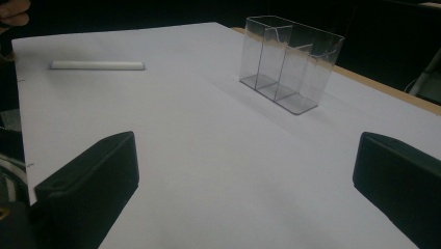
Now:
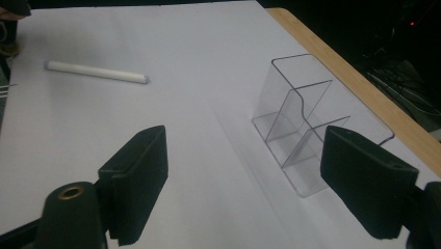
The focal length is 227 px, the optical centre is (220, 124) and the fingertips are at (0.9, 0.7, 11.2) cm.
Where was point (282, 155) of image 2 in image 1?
[271, 95]
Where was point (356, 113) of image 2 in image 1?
[317, 42]
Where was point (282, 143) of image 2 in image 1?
[269, 89]
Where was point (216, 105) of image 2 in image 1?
[207, 76]
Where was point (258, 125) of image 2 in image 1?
[245, 82]
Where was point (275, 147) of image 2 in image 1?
[264, 92]
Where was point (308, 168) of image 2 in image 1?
[295, 99]
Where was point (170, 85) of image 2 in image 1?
[163, 69]
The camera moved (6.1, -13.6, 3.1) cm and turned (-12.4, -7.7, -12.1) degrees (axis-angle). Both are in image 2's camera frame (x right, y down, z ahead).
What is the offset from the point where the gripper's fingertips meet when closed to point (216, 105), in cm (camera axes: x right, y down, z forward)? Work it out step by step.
Match in image 1: (207, 76)
Lens distortion: small
Without the rotation = (207, 76) rotated by (12.4, 7.7, 12.1) degrees = (254, 23)
Shift in y = 23 - 105 = -82 px
Pixels from centre = 23 - 124 = -101 px
Depth = (focal length * move down - pixels from centre * move ahead) / shift = (227 * (-13.6) - (-101) * 3.1) / (-82) = (-3087.2 - (-313.1)) / (-82) = -2774.1 / (-82) = 33.8 cm
Right of the camera = (x - centre x) * depth / focal length = (216 - 220) * 33.8 / 227 = -0.6 cm
Down from the camera = (y - centre y) * depth / focal length = (105 - 124) * 33.8 / 227 = -2.8 cm
From the fingertips = (right, down, depth) - fingertips = (-0.6, -2.8, 33.8) - (0.9, 0.7, 11.2) = (-1.5, -3.5, 22.6) cm
Between the fingers? no
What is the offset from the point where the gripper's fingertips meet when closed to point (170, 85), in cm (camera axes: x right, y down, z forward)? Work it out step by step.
Match in image 1: (163, 69)
Lens distortion: small
Without the rotation = (163, 69) rotated by (12.4, 7.7, 12.1) degrees = (210, 7)
Shift in y = 7 - 85 = -78 px
Pixels from centre = 7 - 124 = -117 px
Depth = (focal length * move down - pixels from centre * move ahead) / shift = (227 * (-13.6) - (-117) * 3.1) / (-78) = (-3087.2 - (-362.7)) / (-78) = -2724.5 / (-78) = 34.9 cm
Right of the camera = (x - centre x) * depth / focal length = (170 - 220) * 34.9 / 227 = -7.7 cm
Down from the camera = (y - centre y) * depth / focal length = (85 - 124) * 34.9 / 227 = -6.0 cm
From the fingertips = (right, down, depth) - fingertips = (-7.7, -6.0, 34.9) - (0.9, 0.7, 11.2) = (-8.6, -6.7, 23.7) cm
Between the fingers? no
